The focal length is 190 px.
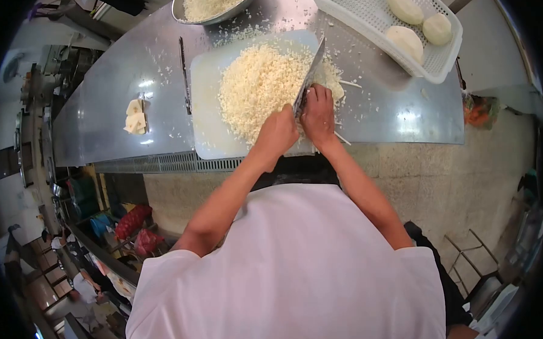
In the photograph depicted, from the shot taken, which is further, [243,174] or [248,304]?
[243,174]

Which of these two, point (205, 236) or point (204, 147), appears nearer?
point (205, 236)

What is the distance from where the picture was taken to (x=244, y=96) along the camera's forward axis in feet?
1.405

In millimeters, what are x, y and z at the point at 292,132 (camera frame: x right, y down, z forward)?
(40, -71, 354)

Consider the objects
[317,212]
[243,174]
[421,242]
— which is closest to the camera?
[317,212]

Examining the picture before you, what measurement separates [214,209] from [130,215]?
87.84 inches

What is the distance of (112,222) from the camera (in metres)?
2.084

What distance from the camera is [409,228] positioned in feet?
4.306

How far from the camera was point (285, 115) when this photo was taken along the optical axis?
1.141 feet

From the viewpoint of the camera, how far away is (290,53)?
0.417 m

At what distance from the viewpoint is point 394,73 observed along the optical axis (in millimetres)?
392

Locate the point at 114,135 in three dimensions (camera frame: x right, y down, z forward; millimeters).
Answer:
(-808, -172, 693)

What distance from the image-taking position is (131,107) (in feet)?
1.838

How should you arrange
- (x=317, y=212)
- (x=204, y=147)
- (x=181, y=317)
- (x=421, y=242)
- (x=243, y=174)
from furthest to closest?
(x=421, y=242)
(x=204, y=147)
(x=243, y=174)
(x=317, y=212)
(x=181, y=317)

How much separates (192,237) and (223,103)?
35.9cm

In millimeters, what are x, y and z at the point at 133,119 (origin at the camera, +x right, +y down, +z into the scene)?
(-558, -203, 583)

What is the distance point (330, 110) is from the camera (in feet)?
1.277

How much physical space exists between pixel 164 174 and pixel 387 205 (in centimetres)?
191.2

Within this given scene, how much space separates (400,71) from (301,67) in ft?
0.983

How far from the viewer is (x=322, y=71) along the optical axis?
1.368 ft

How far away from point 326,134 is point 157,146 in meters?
0.618

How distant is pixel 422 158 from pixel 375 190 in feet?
4.309

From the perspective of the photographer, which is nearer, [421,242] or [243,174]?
[243,174]
